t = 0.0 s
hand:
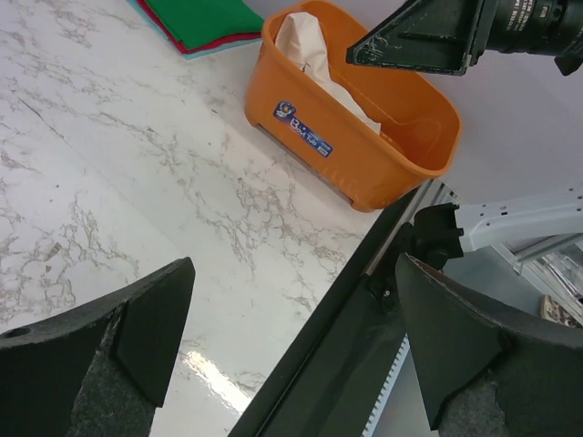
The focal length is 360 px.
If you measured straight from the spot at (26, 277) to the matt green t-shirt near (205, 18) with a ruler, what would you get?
Around 564 mm

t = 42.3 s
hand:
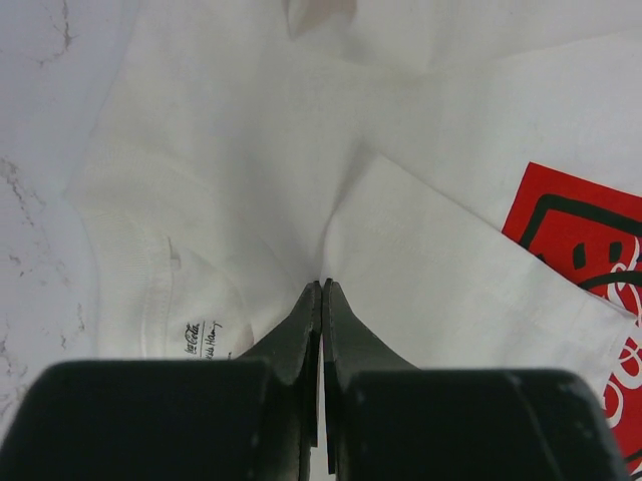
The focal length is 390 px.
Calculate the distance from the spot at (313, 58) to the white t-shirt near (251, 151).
Around 41 mm

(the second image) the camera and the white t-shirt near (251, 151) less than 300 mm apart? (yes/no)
Yes

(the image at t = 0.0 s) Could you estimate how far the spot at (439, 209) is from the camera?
Around 562 mm

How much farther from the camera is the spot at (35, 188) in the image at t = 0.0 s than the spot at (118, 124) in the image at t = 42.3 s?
308 mm

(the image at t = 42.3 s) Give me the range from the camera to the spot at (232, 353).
Around 178 mm

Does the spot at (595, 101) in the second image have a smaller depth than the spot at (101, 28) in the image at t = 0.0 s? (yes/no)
Yes

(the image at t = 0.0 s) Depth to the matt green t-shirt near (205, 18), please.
Around 697 mm

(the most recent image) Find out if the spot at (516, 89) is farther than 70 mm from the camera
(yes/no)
Yes

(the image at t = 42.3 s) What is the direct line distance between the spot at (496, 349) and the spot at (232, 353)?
Around 131 mm

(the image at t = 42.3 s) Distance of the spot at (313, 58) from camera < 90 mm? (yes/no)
No

